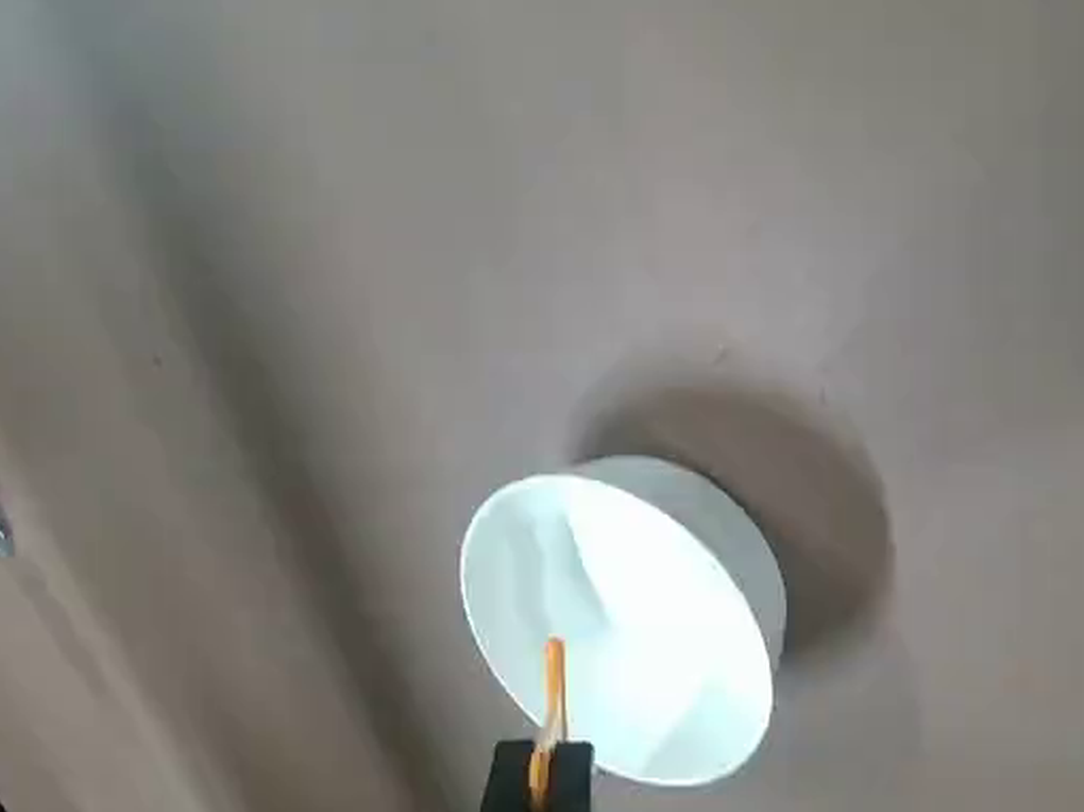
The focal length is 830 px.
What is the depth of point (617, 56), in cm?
23.2
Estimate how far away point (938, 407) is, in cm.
22.7
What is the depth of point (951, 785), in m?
0.278
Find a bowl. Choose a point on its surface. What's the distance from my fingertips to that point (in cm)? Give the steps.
Where the fingertips would meet: at (548, 780), depth ≈ 15.6 cm
Bowl: at (623, 619), depth ≈ 31.5 cm
Forward = object depth − fingertip depth = 31.5 − 15.6 = 15.9 cm
Right of the fingertips ≈ 2.0 cm
Down from the fingertips ≈ -0.6 cm
Total distance = √(forward² + right² + down²) = √(15.9² + 2.0² + (-0.6)²) = 16.0 cm
